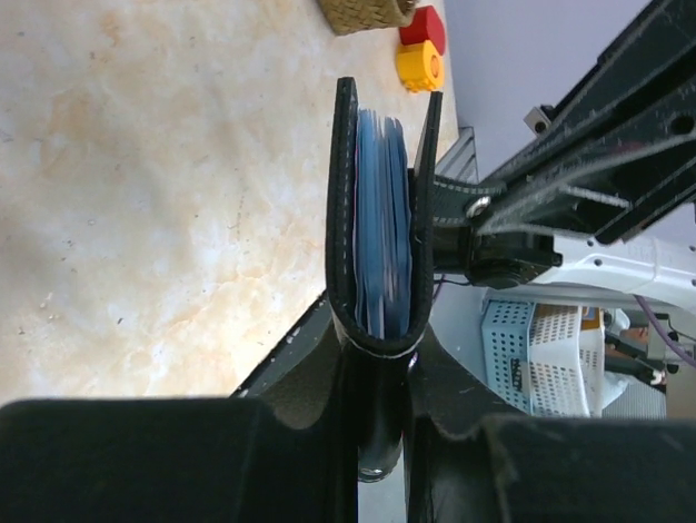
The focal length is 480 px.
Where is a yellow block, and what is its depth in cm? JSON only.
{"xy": [420, 69], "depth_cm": 49.9}
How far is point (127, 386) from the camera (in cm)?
23.1
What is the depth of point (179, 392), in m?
0.260
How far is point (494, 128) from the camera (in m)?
0.756
